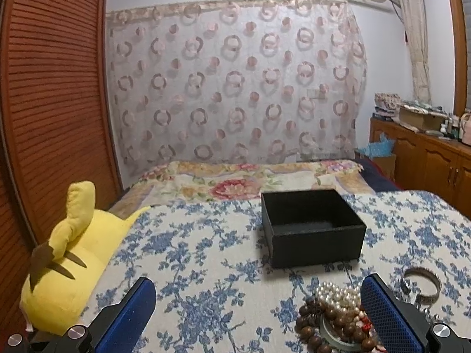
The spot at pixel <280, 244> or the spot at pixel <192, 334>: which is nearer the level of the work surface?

The spot at pixel <192, 334>

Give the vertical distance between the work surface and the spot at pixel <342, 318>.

1.6 centimeters

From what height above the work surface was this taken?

22.9 centimeters

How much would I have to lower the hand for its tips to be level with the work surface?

13.8 centimeters

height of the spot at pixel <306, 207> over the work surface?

2.7 centimeters

